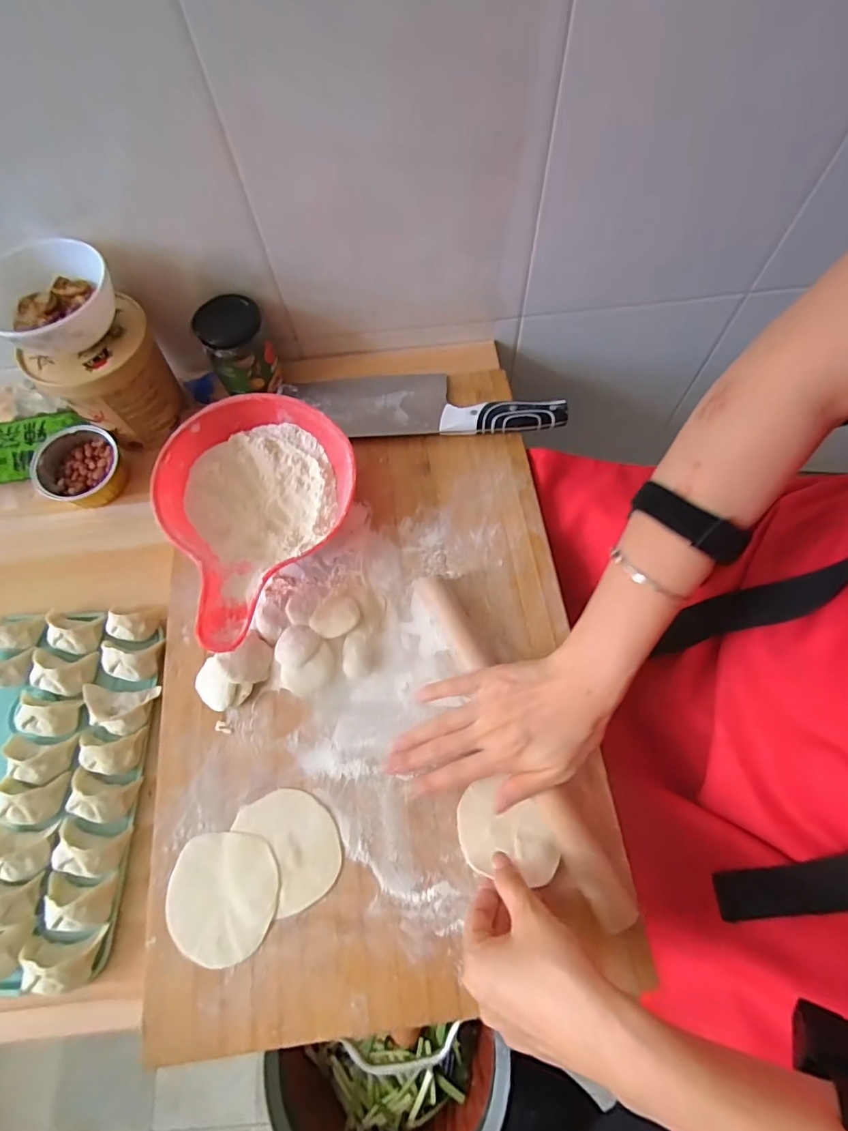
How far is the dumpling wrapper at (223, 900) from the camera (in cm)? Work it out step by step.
Opposite edges: (223, 832), (223, 970)
Actual size ≈ 9.9 cm
Size in the image = 970 − 832 = 138 px
Focal length ≈ 500 px
Depth = focal length × actual size ÷ size in the image = 500 × 9.9 ÷ 138 = 35.9 cm
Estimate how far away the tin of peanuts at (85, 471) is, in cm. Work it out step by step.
Opposite edges: (30, 466), (126, 467)
Actual size ≈ 9.7 cm
Size in the image = √((126 − 30)² + (467 − 466)²) = 96 px
Depth = focal length × actual size ÷ size in the image = 500 × 9.7 ÷ 96 = 50.5 cm
